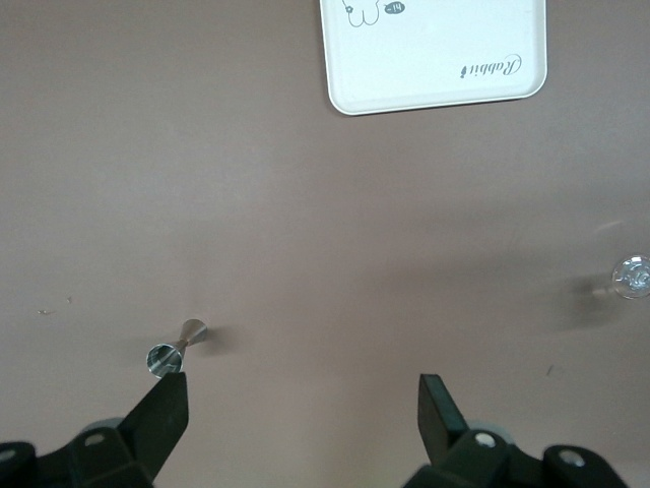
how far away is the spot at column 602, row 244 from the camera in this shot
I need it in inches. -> Approximately 23.4 inches
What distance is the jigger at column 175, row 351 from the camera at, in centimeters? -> Approximately 51.3 centimeters
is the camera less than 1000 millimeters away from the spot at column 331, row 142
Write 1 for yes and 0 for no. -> 1
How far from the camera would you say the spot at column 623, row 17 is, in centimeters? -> Approximately 54.8 centimeters
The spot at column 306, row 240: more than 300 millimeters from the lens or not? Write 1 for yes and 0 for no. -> 1
